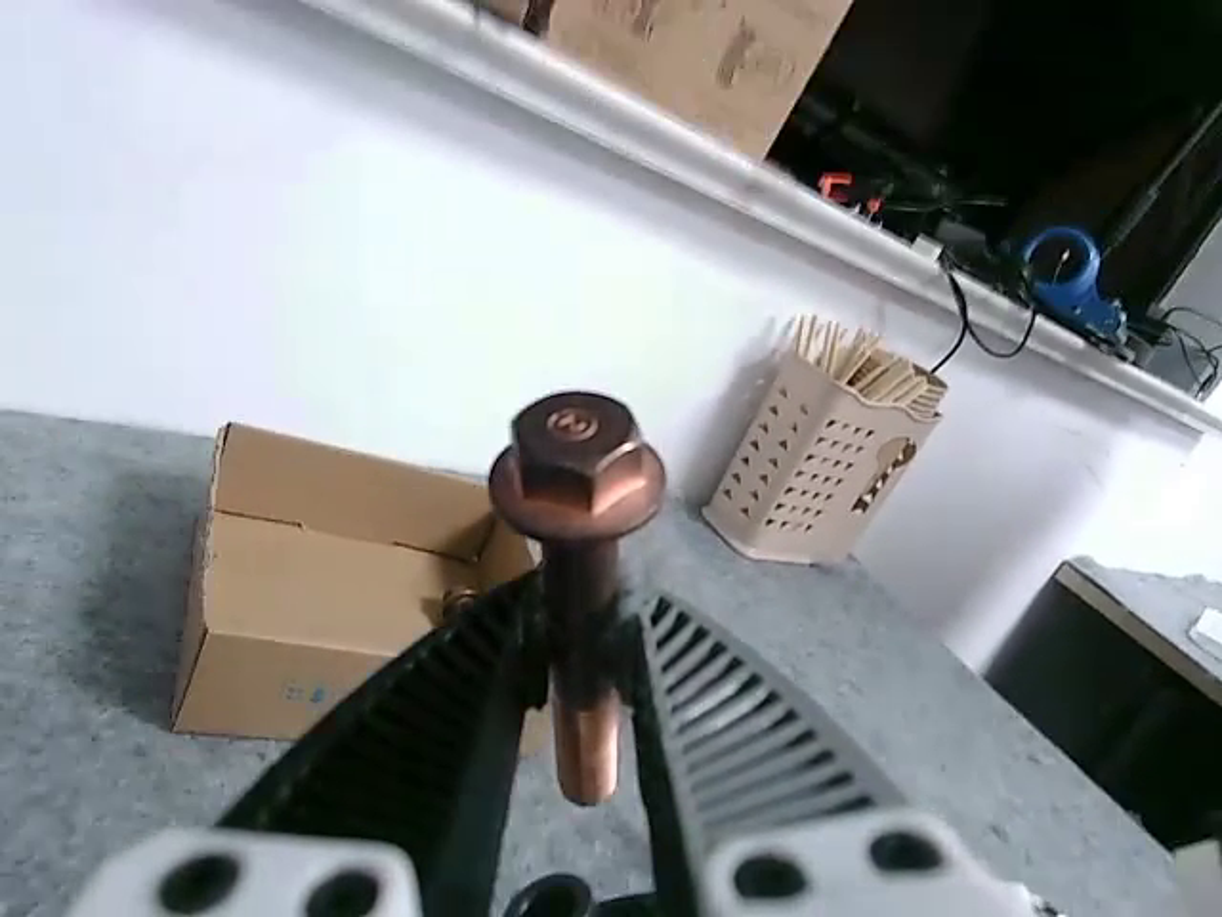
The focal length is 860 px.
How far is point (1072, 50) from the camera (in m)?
0.729
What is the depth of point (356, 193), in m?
0.456
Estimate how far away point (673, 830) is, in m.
0.085
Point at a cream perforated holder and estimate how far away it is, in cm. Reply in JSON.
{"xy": [821, 457], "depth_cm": 62.9}
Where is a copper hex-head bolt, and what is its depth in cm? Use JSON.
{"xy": [579, 478], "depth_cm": 10.1}
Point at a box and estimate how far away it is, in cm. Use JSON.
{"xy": [728, 65], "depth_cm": 47.4}
